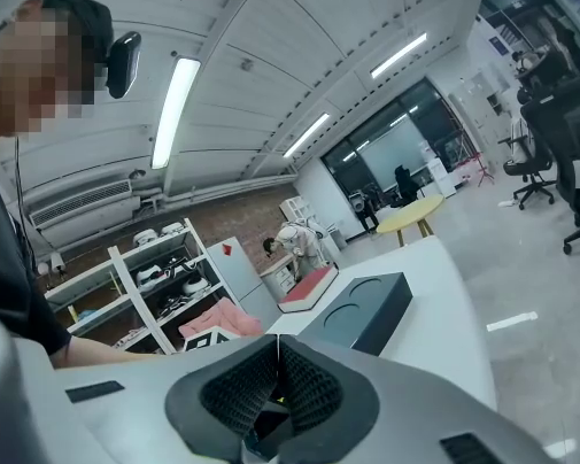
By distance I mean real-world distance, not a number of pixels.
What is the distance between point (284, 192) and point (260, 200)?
1124mm

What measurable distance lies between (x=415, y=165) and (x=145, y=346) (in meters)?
6.313

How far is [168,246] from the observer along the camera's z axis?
217.0 centimetres

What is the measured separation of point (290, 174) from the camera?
5.221 m

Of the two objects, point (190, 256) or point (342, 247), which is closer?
point (190, 256)

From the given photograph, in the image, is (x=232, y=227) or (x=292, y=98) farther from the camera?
(x=232, y=227)

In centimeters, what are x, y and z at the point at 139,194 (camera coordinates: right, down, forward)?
(-214.0, -59.2, 199.6)

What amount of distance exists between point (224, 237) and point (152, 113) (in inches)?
92.60

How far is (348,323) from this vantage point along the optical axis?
0.966 ft

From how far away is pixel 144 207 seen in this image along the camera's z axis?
219.7 centimetres

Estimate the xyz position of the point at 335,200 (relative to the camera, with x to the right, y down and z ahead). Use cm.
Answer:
(132.0, -91.7, 495.5)

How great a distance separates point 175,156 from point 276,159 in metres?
2.771

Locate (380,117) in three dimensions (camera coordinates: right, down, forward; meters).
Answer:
(2.383, -3.024, 3.955)

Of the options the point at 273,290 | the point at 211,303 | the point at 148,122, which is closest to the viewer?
the point at 148,122

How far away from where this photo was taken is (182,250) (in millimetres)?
2545

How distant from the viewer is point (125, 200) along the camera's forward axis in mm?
1768

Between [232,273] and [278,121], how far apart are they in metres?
2.783

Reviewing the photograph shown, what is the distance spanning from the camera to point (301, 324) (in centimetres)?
53.6

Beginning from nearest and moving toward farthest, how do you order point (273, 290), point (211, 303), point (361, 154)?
1. point (211, 303)
2. point (273, 290)
3. point (361, 154)

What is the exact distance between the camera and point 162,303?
5.503ft

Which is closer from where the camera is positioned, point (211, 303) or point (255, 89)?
point (255, 89)

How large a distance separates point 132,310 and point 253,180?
3.366 metres

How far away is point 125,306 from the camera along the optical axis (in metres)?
1.544
